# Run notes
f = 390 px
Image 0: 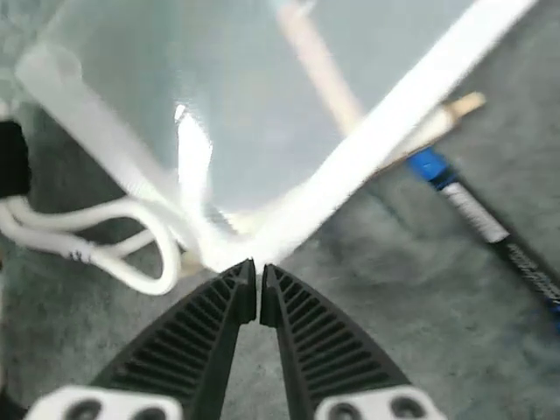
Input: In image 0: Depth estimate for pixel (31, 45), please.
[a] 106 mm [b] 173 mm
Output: [b]
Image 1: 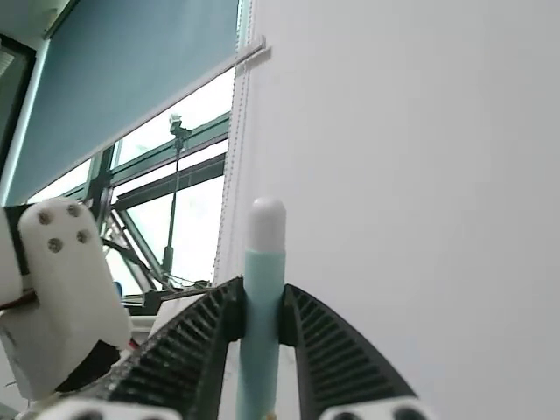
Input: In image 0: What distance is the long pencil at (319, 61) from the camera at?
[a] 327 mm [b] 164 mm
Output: [b]
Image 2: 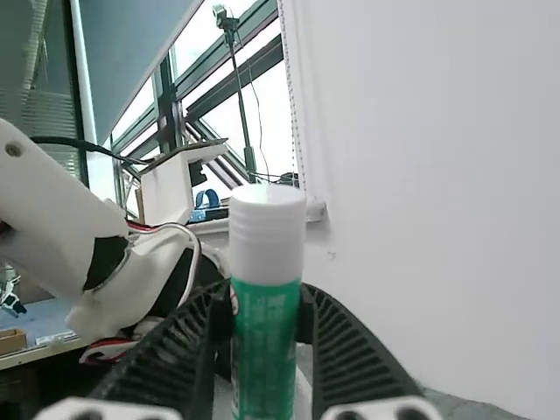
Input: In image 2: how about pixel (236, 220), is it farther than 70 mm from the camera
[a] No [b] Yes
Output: [b]
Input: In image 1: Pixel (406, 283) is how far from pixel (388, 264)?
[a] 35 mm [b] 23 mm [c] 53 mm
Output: [a]
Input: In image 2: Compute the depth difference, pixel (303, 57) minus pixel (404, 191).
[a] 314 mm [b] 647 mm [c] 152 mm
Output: [c]
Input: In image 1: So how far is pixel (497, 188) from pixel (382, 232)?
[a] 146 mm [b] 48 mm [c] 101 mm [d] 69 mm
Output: [a]
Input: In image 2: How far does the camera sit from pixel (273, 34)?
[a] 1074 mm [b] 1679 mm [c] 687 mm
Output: [a]
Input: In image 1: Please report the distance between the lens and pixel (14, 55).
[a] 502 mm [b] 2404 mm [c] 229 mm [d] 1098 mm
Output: [b]
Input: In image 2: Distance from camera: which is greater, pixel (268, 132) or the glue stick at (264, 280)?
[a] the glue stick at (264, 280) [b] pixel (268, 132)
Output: [b]
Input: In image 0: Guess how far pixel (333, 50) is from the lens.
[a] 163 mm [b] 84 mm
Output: [a]
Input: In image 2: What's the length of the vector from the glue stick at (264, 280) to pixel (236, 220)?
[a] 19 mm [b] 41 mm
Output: [a]
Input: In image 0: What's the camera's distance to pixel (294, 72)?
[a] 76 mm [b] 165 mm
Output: [b]
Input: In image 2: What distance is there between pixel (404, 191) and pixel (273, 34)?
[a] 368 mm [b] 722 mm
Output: [b]
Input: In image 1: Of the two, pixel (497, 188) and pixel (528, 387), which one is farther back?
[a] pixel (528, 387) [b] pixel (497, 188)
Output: [b]
